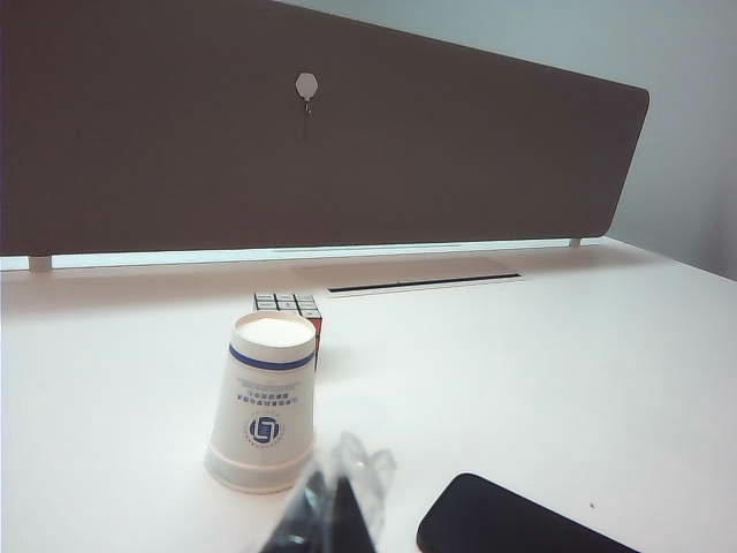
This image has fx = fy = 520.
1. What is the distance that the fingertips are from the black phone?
approx 11.1 in
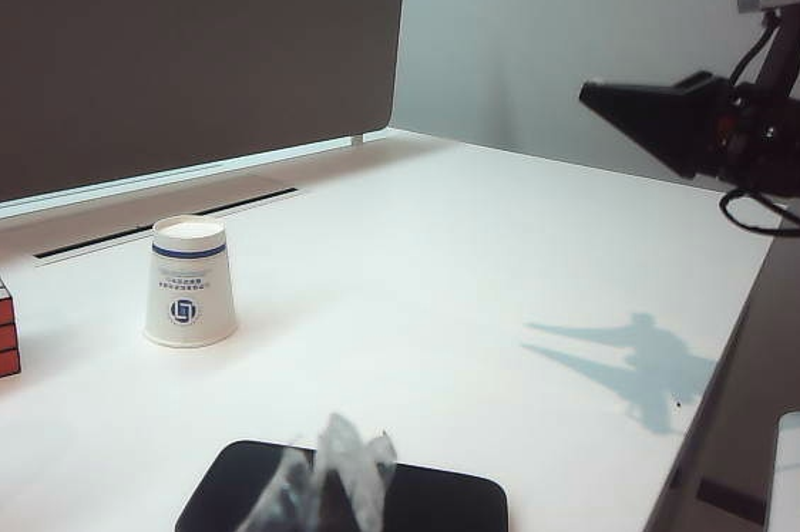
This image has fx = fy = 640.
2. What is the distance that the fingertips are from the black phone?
approx 10.8 in
